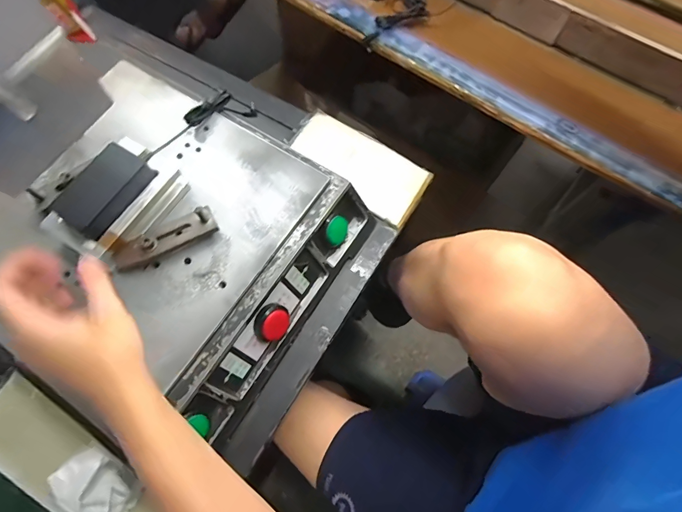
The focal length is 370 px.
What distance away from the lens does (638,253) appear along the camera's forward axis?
729mm

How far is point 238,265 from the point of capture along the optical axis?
0.405 m

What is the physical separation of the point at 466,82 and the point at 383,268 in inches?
12.90

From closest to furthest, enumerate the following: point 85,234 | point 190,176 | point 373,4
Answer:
point 85,234, point 190,176, point 373,4

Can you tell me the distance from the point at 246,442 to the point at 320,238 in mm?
265

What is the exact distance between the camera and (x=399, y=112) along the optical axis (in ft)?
3.436

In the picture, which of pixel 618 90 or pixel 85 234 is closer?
pixel 85 234

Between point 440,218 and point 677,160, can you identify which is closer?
point 677,160

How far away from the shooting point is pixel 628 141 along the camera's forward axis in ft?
1.638

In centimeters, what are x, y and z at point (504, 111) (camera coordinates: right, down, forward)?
(21.1, -18.6, 49.3)

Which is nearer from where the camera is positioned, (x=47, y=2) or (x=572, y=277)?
(x=572, y=277)

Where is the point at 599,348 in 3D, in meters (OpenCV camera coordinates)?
(0.201, 0.073, 0.293)

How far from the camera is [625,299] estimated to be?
0.780 metres

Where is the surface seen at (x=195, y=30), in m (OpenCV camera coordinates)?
(-0.583, -0.893, 1.469)

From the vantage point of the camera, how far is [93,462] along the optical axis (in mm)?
351

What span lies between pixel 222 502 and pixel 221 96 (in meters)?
0.457

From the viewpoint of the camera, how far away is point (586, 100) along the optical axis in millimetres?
494

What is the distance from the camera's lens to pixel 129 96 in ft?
1.582

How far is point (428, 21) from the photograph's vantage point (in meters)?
0.544

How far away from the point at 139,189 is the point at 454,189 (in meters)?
0.689

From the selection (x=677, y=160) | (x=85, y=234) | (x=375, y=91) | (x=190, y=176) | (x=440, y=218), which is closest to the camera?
(x=85, y=234)

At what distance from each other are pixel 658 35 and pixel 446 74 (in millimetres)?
244

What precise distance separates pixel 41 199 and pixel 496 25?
63.6 centimetres
